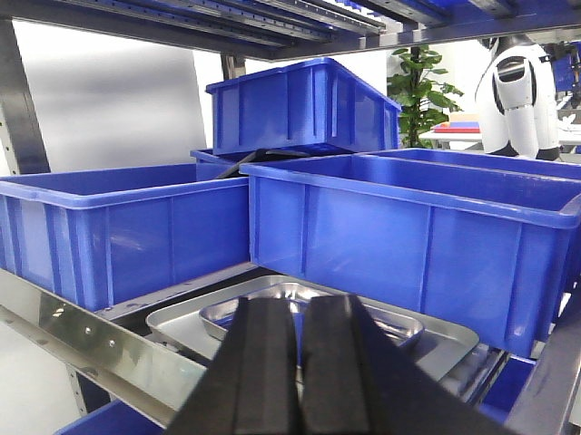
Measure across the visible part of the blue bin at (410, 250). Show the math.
Real span ≈ 46.1 cm
Edges: (250, 231), (563, 270)
Span in the image = sqrt((563 - 250)^2 + (270 - 231)^2) = 315 px
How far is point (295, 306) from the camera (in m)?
0.604
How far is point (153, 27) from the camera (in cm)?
101.2
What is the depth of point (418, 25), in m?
1.122
